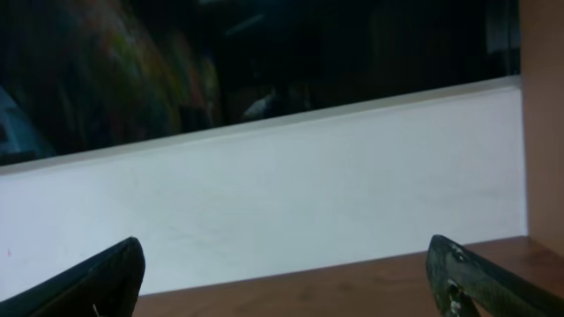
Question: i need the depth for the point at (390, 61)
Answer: The depth is 65.8 centimeters.

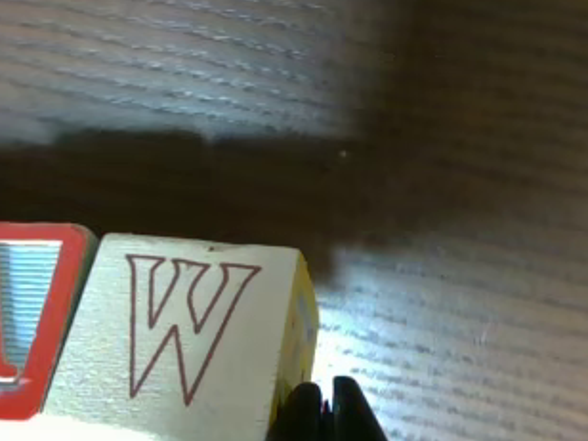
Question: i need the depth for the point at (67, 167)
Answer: The depth is 12.2 centimeters.

